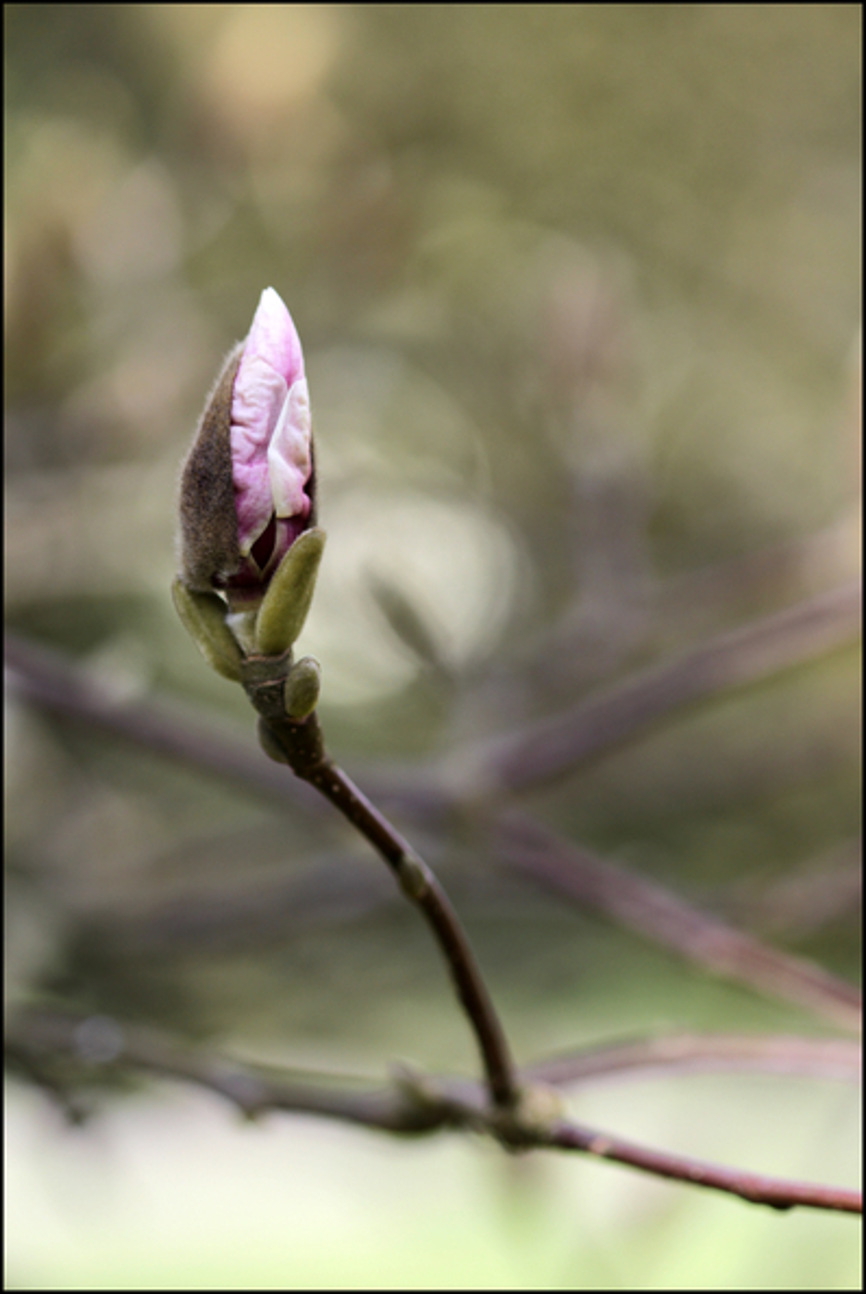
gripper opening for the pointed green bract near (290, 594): 7 millimetres
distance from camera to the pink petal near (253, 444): 258 millimetres
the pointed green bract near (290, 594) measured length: 20 millimetres
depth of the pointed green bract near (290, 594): 259 millimetres
